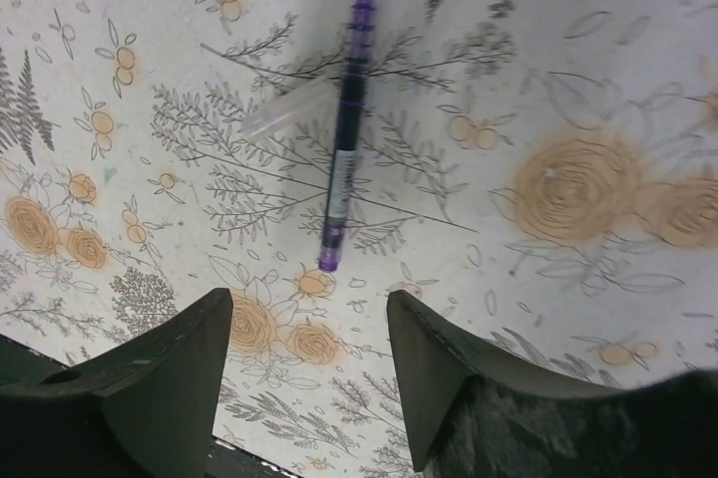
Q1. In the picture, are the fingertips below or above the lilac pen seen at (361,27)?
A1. below

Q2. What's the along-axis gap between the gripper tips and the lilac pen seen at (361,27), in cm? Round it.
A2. 8

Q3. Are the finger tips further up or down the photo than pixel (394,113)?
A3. down

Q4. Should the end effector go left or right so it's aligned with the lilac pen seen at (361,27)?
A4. right

